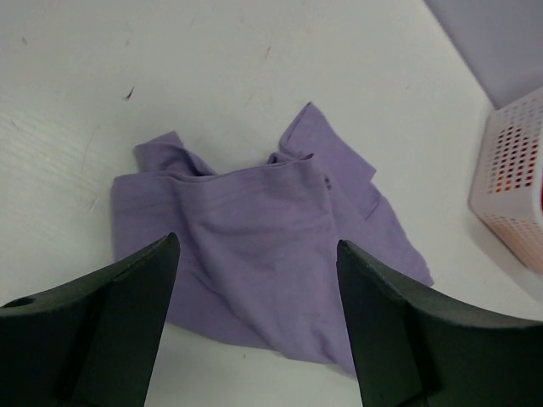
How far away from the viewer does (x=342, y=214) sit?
13.99 inches

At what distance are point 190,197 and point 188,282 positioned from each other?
72mm

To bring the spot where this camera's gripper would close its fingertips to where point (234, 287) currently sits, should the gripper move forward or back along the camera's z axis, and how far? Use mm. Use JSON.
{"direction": "forward", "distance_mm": 129}

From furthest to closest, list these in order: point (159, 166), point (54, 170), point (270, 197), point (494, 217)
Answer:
point (494, 217) > point (270, 197) > point (159, 166) > point (54, 170)

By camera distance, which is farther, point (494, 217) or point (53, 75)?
point (494, 217)

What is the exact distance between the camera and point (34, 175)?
0.722 ft

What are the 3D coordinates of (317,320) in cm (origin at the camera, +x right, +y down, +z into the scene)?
(4.5, 10.8, 31.3)

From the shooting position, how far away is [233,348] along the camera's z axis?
0.295m

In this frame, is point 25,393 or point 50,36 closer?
point 25,393

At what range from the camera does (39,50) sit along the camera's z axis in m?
0.224

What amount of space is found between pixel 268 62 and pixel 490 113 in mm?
476

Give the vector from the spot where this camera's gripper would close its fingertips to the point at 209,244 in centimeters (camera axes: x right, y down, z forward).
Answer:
(-4.3, 1.3, 11.5)

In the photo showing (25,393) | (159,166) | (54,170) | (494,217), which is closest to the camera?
(25,393)

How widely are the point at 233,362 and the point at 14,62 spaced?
11.09 inches

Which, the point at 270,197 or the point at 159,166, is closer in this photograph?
the point at 159,166

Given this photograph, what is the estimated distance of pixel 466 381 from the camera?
5.6cm

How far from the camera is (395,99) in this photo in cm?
43.9

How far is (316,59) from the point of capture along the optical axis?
0.364 m

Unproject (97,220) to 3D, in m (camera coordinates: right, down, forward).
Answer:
(-0.125, 0.010, 0.240)

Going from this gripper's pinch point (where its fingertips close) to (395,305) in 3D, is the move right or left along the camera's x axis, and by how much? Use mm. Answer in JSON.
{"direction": "right", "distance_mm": 36}

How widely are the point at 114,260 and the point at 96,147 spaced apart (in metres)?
0.085

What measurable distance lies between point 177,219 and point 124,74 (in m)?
0.119

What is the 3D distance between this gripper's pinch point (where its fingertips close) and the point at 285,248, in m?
0.150

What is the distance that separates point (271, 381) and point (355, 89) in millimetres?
334

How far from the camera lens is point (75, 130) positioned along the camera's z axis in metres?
0.234

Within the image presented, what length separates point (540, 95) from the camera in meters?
0.499

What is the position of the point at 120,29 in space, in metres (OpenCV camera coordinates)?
(-0.115, -0.136, 0.254)
